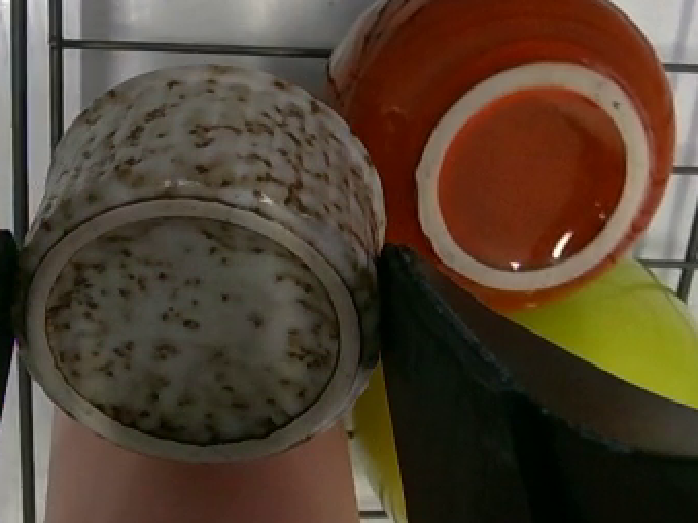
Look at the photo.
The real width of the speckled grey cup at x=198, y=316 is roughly 5.6cm.
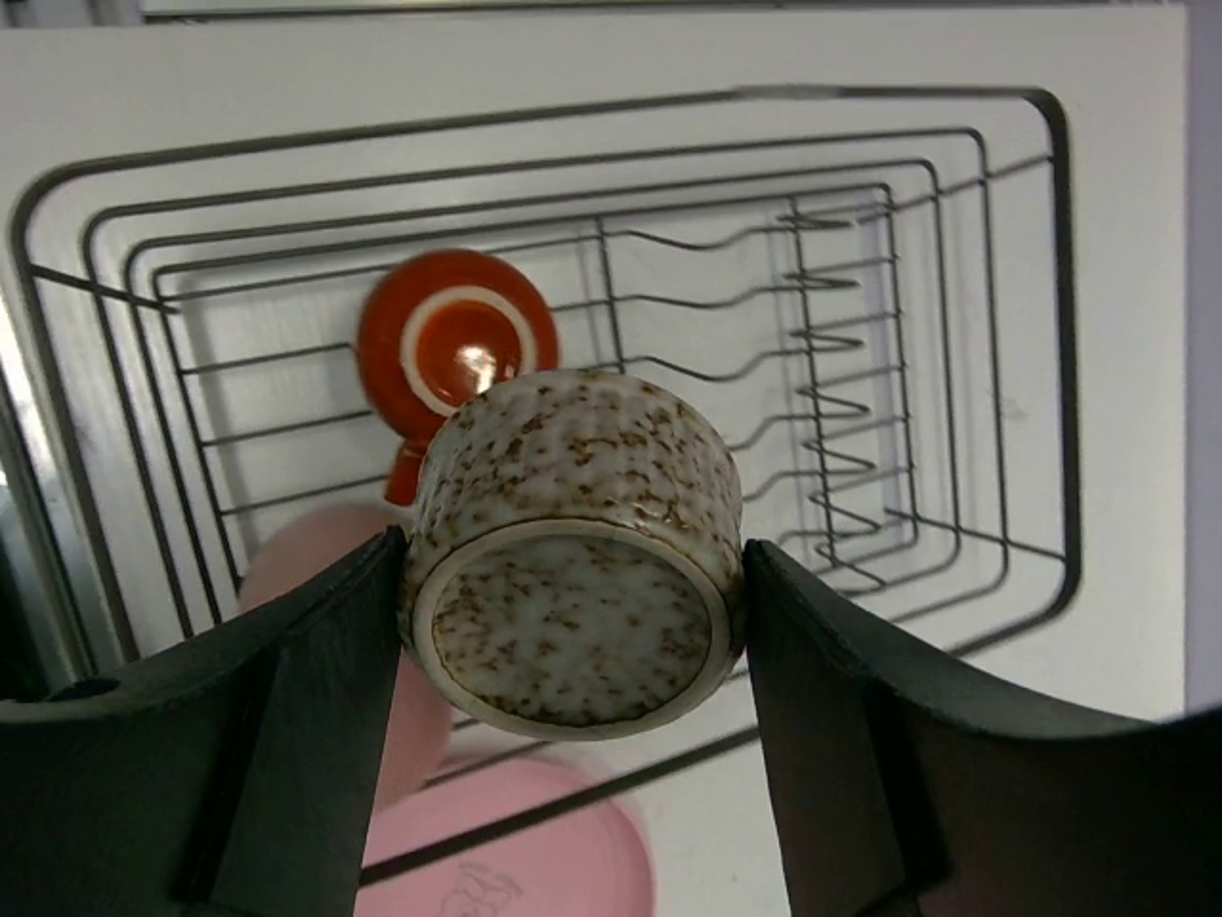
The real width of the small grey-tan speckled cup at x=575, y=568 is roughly 5.8cm.
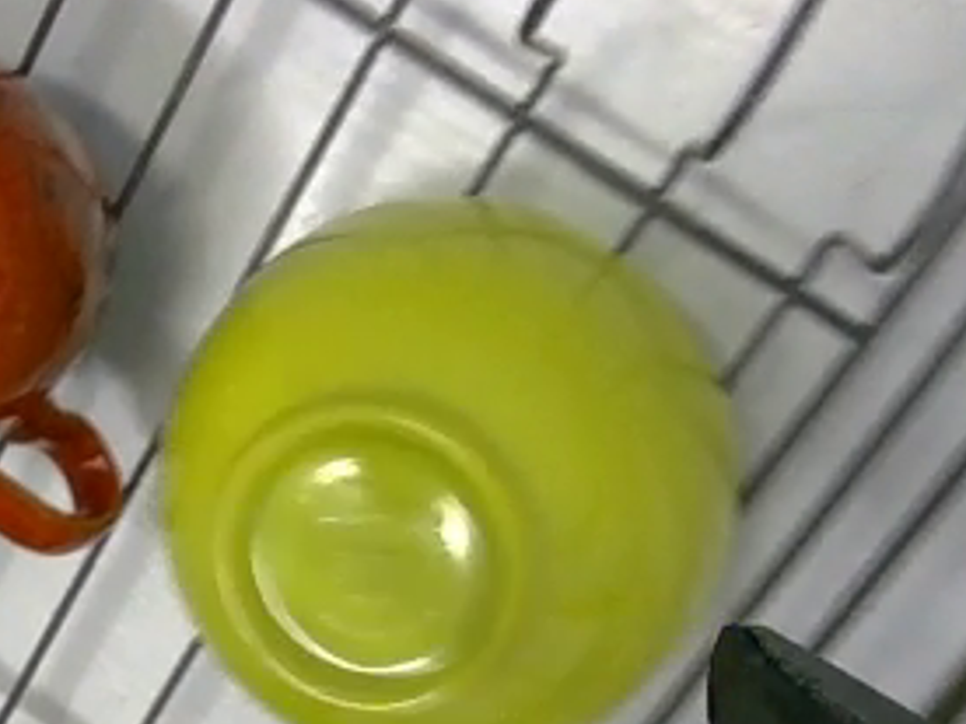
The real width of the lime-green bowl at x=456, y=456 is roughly 9.2cm.
